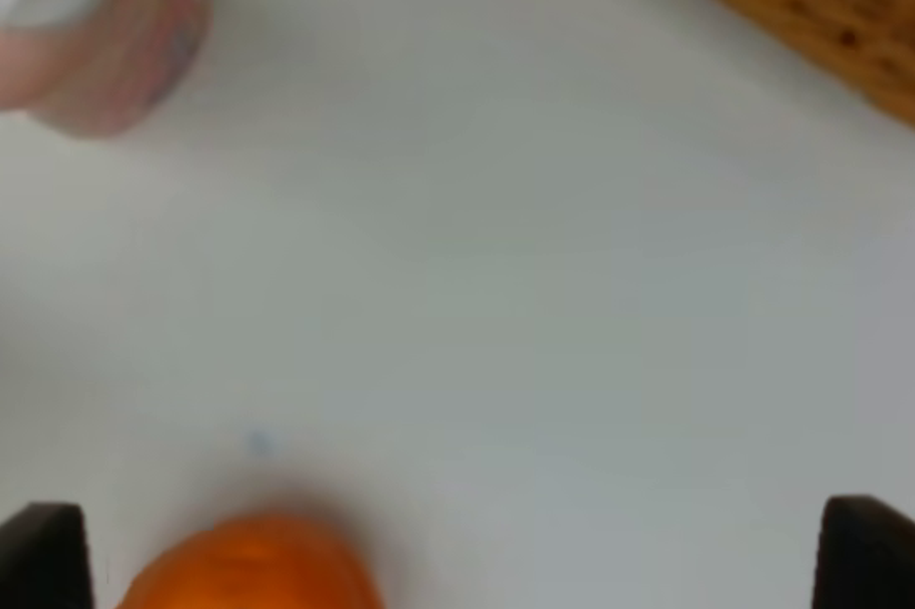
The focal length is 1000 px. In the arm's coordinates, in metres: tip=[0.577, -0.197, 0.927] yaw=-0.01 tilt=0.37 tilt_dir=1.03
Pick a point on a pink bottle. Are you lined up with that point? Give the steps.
Pink bottle: at (62, 15)
Where the gripper would land: (319, 356)
Error right in the image ≈ -0.055 m
Error up in the image ≈ 0.079 m
Image right, in the arm's axes = (cos(yaw), sin(yaw)) = (cos(-0.01), sin(-0.01)) = (1.000, -0.010)
Image up, in the arm's axes = (-sin(yaw), cos(yaw)) = (0.010, 1.000)
Move = error right × image right + error up × image up = -0.055 × (1.000, -0.010) + 0.079 × (0.010, 1.000) = (-0.054, 0.080) m
Target = tip + move = (0.577, -0.197) + (-0.054, 0.080) = (0.523, -0.117) m
Distance to move = √((-0.054)² + 0.080²) = 0.097 m
Lined up (within 0.02 m)? 0.097 ≥ 0.02, so no
